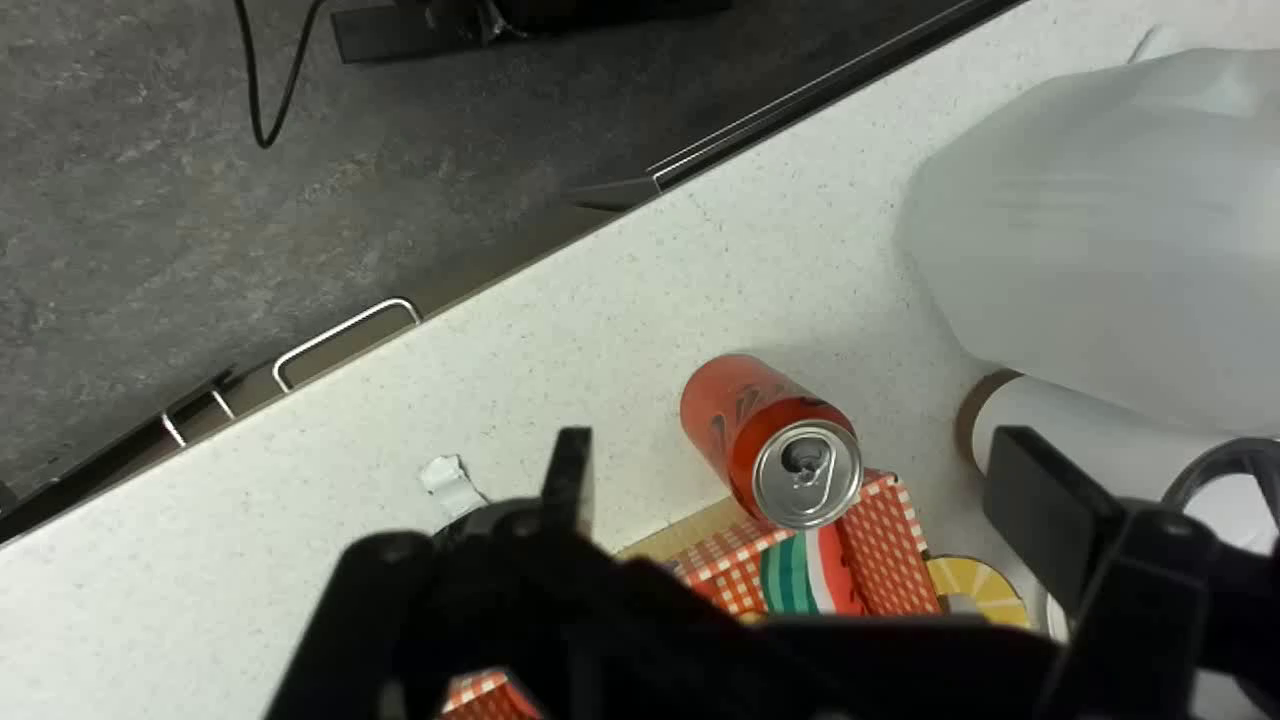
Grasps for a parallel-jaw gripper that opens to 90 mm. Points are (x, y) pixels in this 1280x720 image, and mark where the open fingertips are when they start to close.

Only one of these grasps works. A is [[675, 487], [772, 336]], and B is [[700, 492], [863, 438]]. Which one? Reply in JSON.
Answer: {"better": "B", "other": "slips"}

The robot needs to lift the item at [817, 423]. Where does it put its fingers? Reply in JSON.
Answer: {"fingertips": [[721, 513], [838, 384]]}

